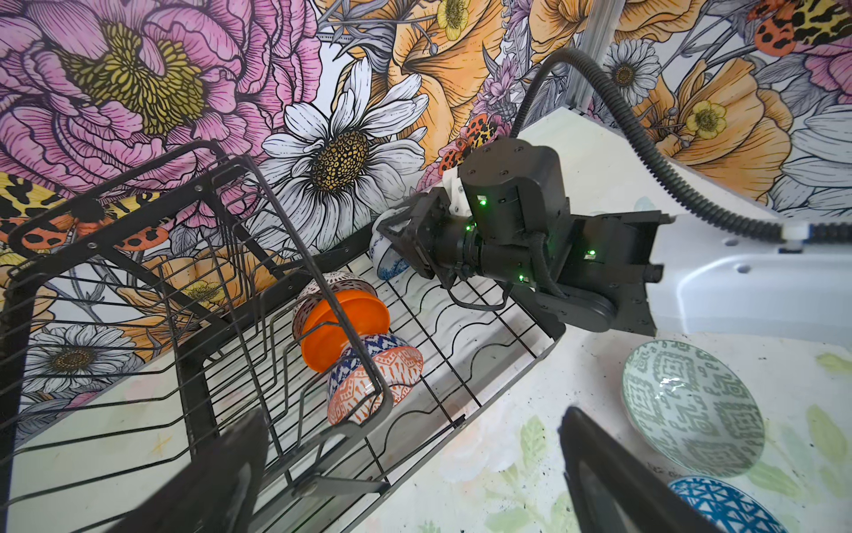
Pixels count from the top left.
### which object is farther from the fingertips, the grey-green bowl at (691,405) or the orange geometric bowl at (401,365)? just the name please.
the grey-green bowl

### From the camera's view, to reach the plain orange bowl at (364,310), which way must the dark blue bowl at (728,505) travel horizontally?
left

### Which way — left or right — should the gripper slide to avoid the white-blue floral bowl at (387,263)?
right

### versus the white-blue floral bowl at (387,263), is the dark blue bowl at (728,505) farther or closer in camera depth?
closer

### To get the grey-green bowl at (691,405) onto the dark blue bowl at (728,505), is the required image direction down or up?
down

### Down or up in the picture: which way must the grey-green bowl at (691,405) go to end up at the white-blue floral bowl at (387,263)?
up

